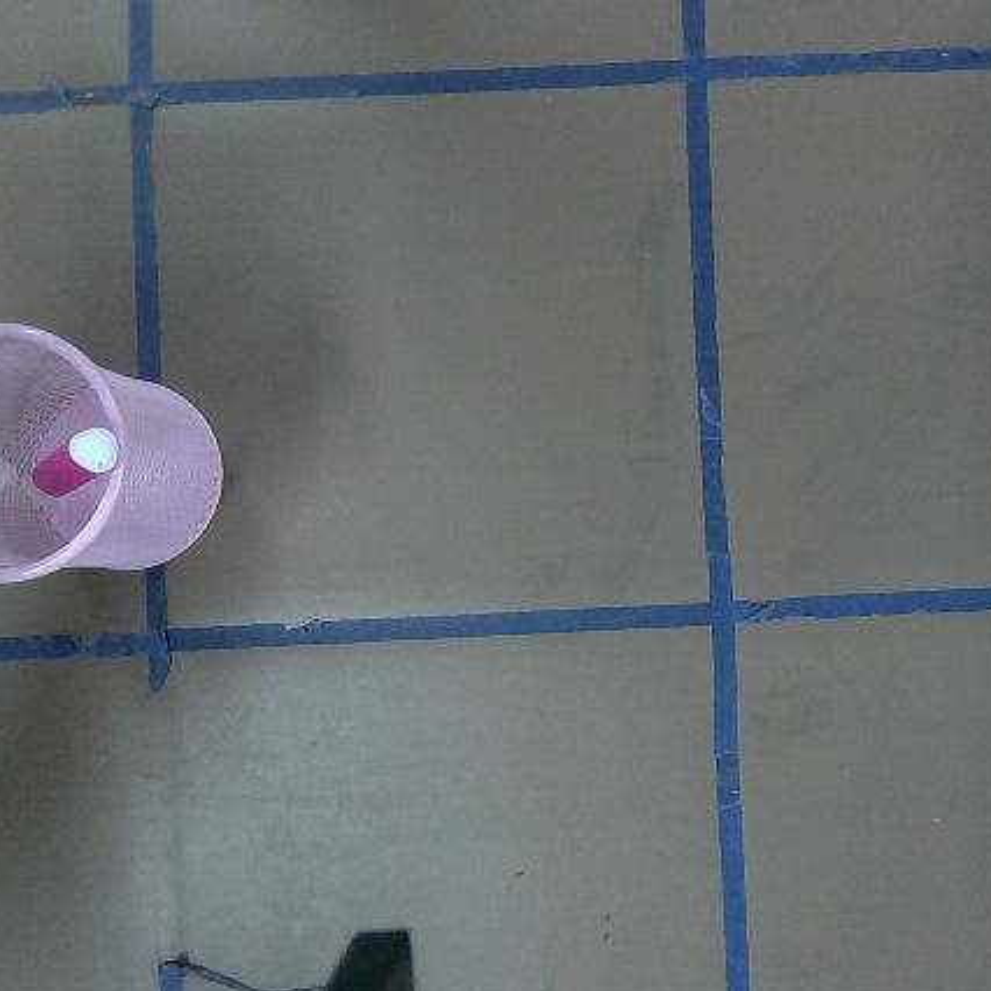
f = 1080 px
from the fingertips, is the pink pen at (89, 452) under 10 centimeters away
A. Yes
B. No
B
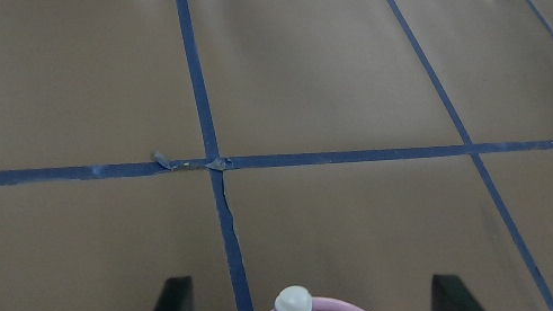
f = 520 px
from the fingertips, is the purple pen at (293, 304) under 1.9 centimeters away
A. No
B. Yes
A
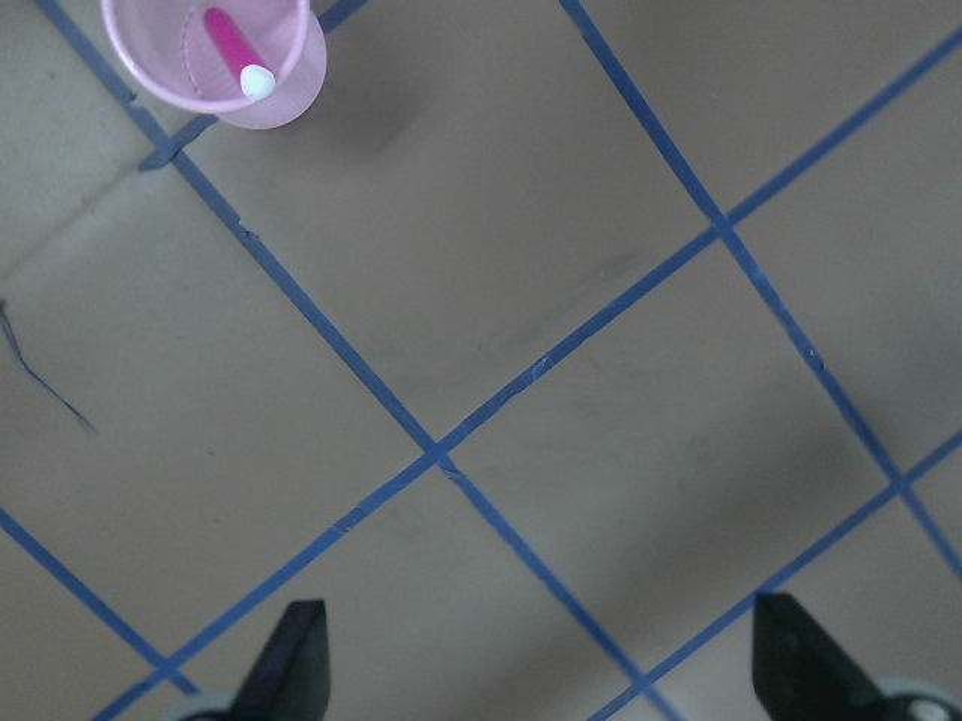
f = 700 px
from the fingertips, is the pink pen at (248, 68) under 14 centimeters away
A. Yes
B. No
B
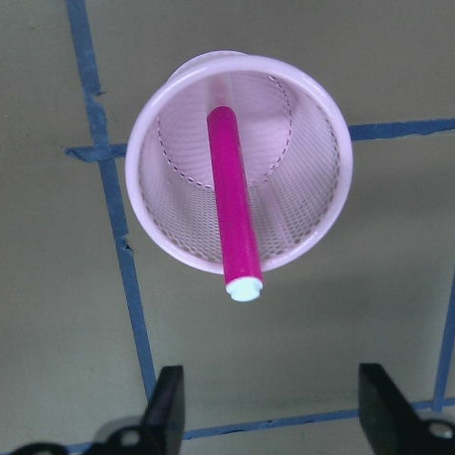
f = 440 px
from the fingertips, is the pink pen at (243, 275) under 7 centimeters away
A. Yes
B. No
A
